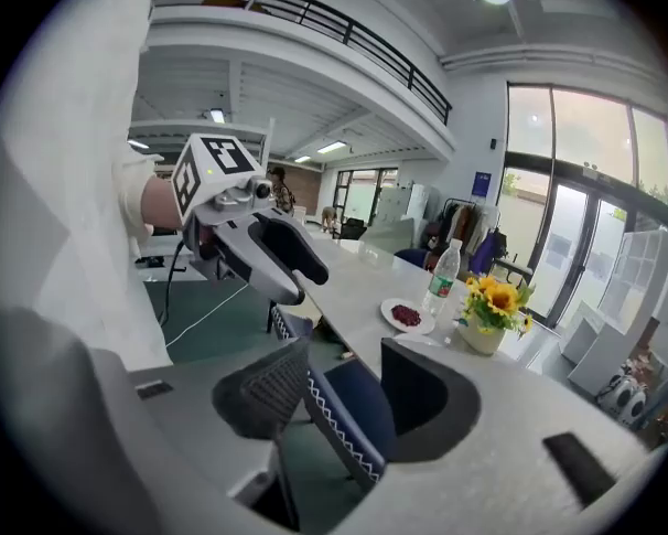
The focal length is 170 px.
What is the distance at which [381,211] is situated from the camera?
3962 millimetres

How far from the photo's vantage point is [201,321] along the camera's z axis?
113.5cm

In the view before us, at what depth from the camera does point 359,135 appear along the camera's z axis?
3218 millimetres

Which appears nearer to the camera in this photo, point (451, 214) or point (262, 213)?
point (262, 213)

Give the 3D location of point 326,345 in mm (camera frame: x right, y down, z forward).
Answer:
(-57, 593, 1204)

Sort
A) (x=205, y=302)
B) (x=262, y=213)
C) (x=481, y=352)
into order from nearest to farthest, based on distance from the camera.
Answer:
1. (x=262, y=213)
2. (x=481, y=352)
3. (x=205, y=302)

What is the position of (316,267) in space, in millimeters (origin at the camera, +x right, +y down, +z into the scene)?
(-19, 0, 183)

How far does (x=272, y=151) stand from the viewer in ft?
17.53

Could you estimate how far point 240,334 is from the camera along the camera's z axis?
1147 millimetres

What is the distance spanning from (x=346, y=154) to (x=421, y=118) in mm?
3398

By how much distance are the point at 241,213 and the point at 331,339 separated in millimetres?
1257

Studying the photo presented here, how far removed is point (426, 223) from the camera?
3.02 m

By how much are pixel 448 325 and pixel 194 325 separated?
1.59 m

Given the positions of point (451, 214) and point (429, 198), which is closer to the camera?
point (451, 214)

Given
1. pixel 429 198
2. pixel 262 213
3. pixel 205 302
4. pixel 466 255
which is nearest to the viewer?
pixel 262 213

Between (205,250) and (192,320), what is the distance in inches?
57.92

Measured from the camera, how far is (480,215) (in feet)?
7.07

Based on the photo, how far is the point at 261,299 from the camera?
160.1 centimetres

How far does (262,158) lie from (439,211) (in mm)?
3390

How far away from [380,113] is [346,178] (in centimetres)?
384.7

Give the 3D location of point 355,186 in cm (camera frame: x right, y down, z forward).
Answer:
(76.0, -289.4, 555.2)

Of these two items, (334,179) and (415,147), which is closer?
(415,147)

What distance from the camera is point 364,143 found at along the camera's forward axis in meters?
3.72
